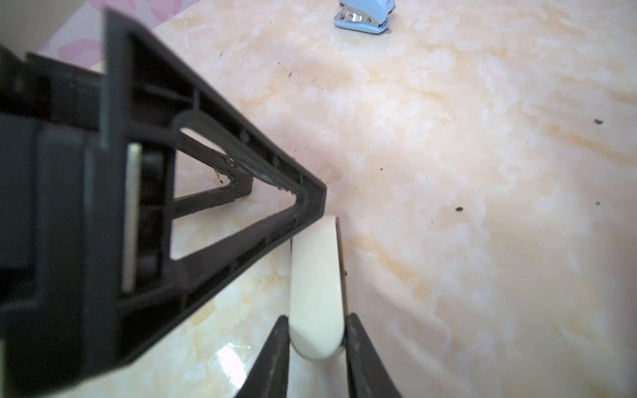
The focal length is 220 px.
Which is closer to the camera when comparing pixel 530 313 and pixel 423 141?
pixel 530 313

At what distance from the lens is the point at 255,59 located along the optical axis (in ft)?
0.771

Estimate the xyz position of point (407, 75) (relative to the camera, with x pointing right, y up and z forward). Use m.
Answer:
(0.079, 0.100, 0.193)

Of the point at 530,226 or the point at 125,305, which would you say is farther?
the point at 530,226

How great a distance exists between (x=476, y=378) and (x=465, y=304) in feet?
0.096

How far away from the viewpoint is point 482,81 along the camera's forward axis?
0.584 ft

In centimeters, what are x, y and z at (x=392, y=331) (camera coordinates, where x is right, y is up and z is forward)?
(3.9, -6.4, 11.5)

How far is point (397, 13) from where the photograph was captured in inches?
9.27

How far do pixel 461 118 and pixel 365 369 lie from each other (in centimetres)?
17.2

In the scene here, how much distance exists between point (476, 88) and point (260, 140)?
0.626 ft

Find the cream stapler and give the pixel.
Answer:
(315, 275)

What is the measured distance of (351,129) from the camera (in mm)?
176

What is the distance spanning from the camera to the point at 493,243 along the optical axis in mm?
126

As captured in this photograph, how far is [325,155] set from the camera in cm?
16.9

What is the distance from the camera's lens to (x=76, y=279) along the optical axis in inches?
1.52

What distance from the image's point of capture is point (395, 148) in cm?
16.3

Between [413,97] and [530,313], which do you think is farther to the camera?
[413,97]

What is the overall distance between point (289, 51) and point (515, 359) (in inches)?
10.94
